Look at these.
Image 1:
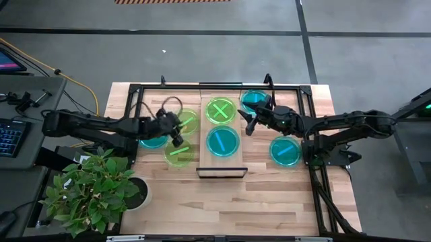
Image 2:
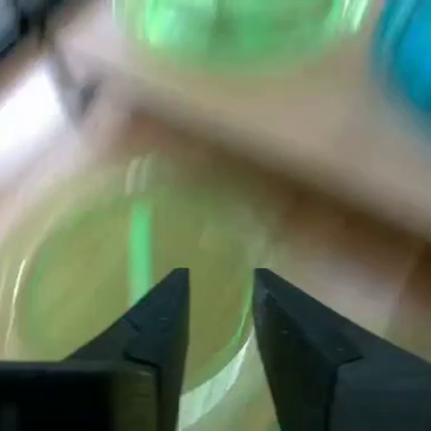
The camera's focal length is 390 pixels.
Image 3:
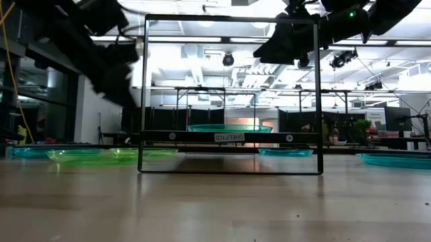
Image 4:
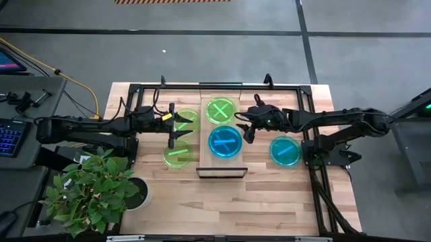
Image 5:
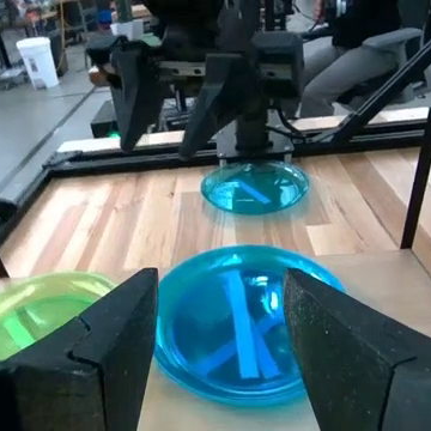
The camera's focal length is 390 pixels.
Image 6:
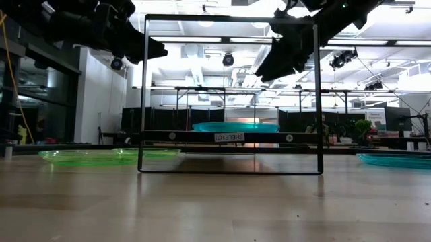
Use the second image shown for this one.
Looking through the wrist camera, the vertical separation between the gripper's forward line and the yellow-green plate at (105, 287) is 0.054 m down.
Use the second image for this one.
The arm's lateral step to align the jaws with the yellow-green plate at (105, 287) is 0.057 m left.
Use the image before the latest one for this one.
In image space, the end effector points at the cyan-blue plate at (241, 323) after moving down.
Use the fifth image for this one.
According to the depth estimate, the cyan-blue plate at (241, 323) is 0.310 m from the camera.
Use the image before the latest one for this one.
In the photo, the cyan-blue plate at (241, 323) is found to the right of the gripper.
